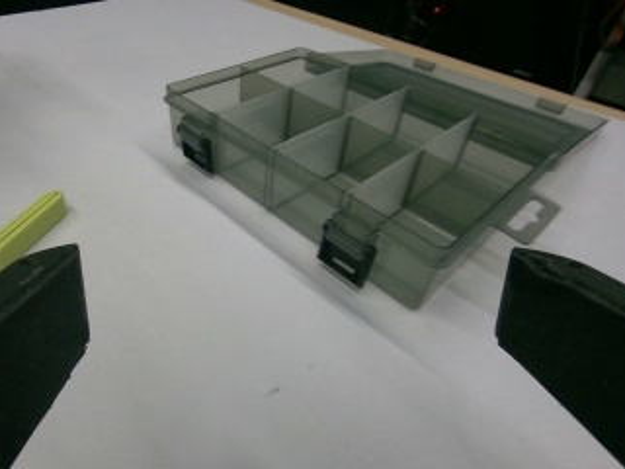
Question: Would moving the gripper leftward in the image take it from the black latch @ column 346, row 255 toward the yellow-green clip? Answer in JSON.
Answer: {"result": "yes"}

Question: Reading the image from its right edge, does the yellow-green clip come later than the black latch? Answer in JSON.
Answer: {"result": "yes"}

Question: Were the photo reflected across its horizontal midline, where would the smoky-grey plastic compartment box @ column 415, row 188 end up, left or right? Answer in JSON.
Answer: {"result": "right"}

